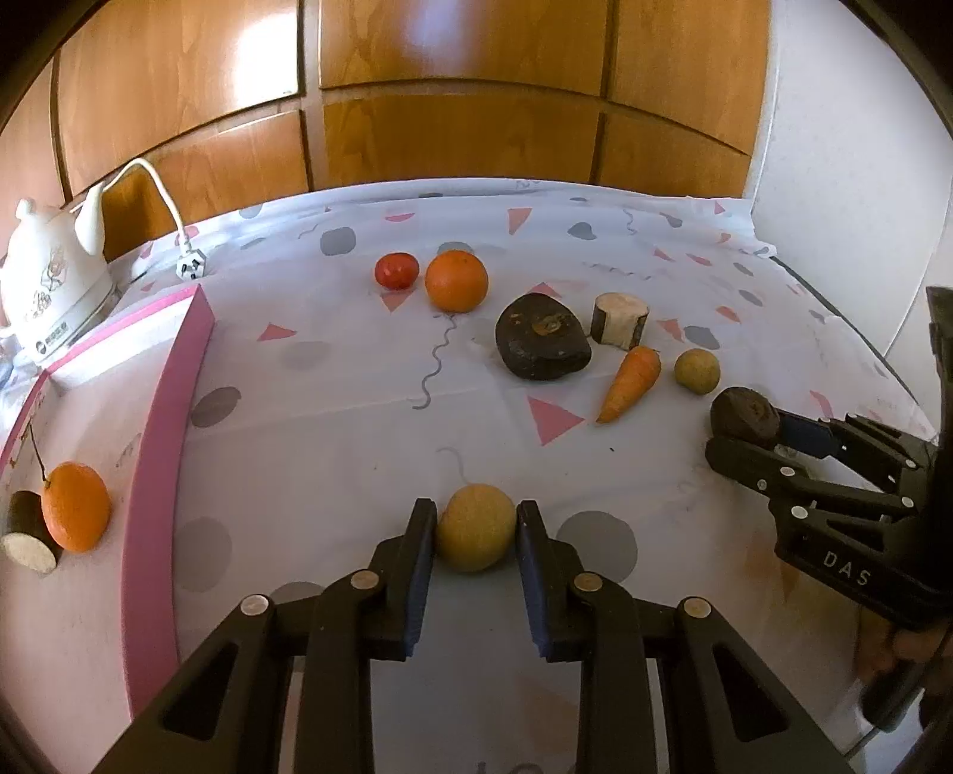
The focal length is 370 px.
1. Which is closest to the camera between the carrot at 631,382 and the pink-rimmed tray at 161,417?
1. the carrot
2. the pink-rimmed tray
2
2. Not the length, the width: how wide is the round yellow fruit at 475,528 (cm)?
2.3 cm
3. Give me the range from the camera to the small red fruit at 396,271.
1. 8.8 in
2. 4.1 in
1
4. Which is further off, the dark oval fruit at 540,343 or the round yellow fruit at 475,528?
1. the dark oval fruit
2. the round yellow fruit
1
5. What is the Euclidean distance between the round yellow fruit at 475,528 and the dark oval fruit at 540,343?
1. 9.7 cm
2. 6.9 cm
1
